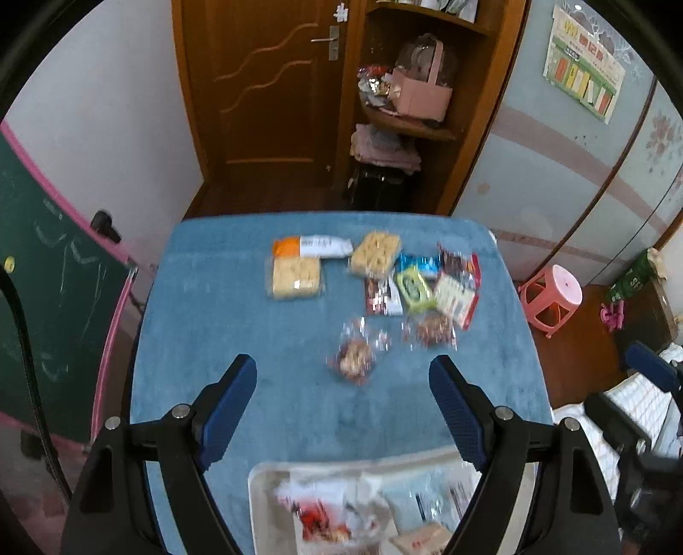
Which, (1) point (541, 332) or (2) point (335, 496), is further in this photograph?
(1) point (541, 332)

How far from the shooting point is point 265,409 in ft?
0.99

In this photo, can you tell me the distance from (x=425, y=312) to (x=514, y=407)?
0.22 metres

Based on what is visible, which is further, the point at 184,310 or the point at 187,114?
the point at 187,114

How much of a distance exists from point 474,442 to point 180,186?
1.57 metres

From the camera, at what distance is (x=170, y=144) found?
0.98 m

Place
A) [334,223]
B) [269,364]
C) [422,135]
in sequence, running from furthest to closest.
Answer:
1. [422,135]
2. [334,223]
3. [269,364]

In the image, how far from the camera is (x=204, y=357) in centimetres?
32.7

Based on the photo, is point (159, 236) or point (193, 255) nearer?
point (193, 255)

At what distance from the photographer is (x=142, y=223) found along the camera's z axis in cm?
90.4

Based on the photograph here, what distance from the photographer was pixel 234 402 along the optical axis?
0.09 meters

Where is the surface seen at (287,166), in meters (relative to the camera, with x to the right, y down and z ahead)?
(-0.313, -0.736, 1.428)

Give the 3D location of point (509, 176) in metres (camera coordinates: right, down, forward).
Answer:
(0.615, -0.411, 0.743)

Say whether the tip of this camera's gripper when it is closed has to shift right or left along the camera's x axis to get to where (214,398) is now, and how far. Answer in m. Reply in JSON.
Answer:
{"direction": "left", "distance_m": 0.043}

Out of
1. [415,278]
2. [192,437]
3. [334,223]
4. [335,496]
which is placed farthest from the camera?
[334,223]

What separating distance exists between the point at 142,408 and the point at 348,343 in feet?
1.06

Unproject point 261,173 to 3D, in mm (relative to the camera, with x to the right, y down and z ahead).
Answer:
(-480, -716, 1463)

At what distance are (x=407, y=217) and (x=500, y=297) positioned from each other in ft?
0.79

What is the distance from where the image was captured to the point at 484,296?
0.41 meters

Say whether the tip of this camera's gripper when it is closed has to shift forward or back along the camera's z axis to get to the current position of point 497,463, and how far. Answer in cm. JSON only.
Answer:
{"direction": "back", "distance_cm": 8.1}

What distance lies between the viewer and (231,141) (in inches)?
49.48

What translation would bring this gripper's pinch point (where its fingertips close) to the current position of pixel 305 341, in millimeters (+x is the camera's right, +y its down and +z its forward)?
(-47, 37, 224)

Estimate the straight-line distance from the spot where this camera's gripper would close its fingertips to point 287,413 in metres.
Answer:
0.22

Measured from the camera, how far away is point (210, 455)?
0.06 metres

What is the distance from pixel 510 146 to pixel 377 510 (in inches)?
39.02

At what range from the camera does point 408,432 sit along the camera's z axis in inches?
11.71

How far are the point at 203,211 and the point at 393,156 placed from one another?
3.754 feet
